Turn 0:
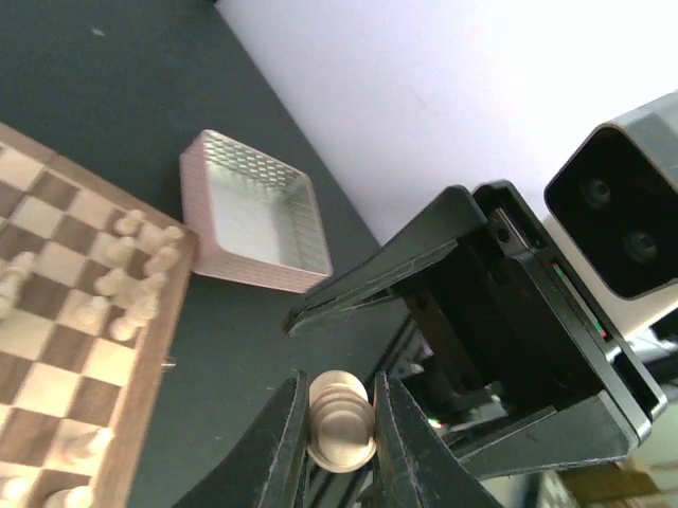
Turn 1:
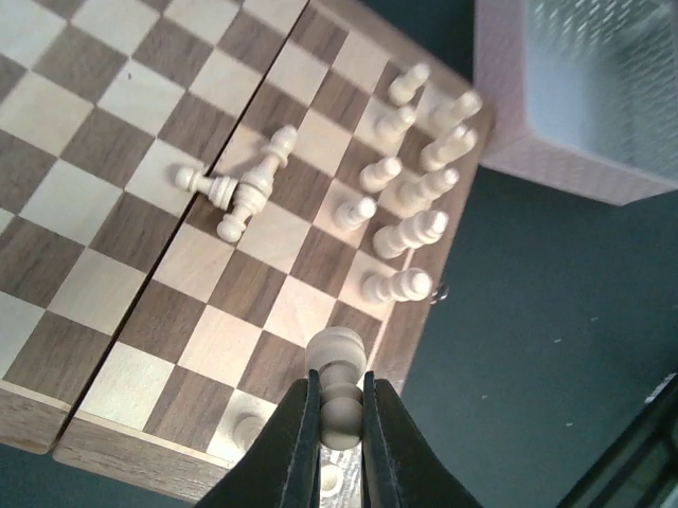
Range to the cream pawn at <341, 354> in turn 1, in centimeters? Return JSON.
{"estimate_cm": 9.6}
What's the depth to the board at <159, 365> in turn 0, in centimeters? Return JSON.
{"estimate_cm": 33.9}
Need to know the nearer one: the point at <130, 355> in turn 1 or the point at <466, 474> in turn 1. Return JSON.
{"estimate": "point at <130, 355> in turn 1"}
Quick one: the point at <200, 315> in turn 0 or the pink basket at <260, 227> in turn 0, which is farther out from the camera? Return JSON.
{"estimate": "pink basket at <260, 227> in turn 0"}
